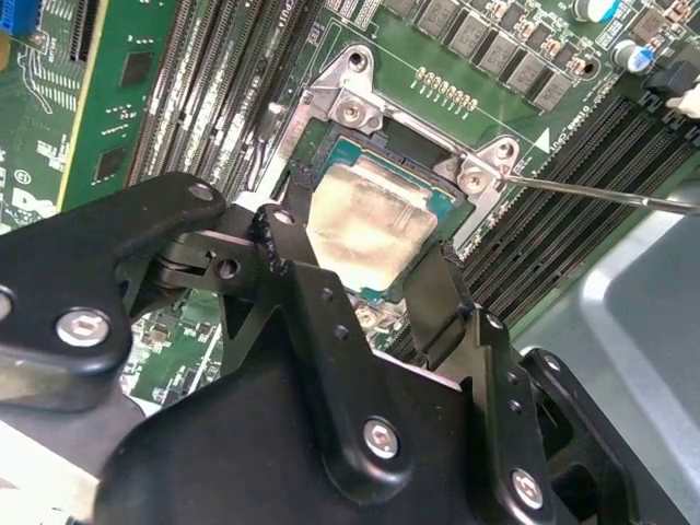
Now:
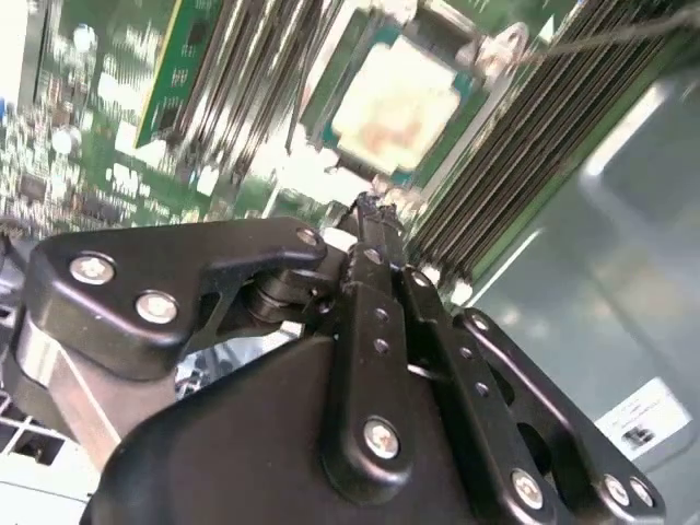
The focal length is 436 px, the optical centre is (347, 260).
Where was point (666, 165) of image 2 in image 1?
[684, 309]
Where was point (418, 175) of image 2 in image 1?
[391, 293]
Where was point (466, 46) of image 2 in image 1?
[445, 160]
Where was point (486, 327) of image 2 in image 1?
on the gripper
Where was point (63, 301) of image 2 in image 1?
out of view
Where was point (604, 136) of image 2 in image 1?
[610, 249]
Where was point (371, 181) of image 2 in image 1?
hidden
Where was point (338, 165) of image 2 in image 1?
hidden
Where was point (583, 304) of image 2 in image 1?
hidden
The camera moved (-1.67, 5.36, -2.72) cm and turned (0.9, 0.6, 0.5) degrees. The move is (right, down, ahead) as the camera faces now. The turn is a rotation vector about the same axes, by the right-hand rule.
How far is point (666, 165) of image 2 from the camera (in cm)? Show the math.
Same point in image 1: (684, 309)
Lens distortion: small
With the camera's turn undone = (684, 309) rotated by (-0.9, -0.6, -0.5) degrees = (678, 313)
Parallax in y = 313 - 165 = 148 px
Pixels from centre = 313 - 260 = 53 px
Depth = (focal length × move down - pixels from centre × move ahead) / parallax = (436 × 5.36 - 53 × (-2.72)) / 148 = (2336.96 - (-144.16)) / 148 = 2481.12 / 148 = 16.8 cm
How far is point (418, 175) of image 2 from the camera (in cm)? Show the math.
Same point in image 1: (391, 293)
Lens distortion: small
With the camera's turn undone = (391, 293) rotated by (-0.9, -0.6, -0.5) degrees = (387, 299)
Parallax in y = 299 - 175 = 124 px
Pixels from centre = 299 - 260 = 39 px
Depth = (focal length × move down - pixels from centre × move ahead) / parallax = (436 × 5.36 - 39 × (-2.72)) / 124 = (2336.96 - (-106.08)) / 124 = 2443.04 / 124 = 19.7 cm
